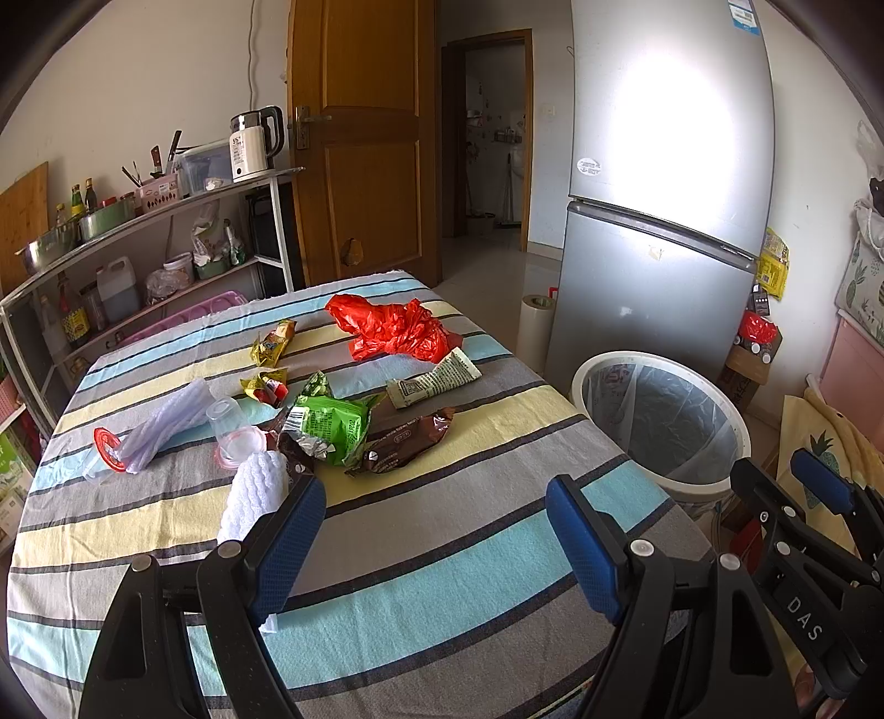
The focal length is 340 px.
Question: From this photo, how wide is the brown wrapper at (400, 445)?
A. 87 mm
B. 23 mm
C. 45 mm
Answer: B. 23 mm

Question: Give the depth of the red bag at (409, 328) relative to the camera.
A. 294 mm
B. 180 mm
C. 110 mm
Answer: A. 294 mm

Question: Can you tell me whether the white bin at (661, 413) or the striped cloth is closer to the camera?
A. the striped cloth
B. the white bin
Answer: A. the striped cloth

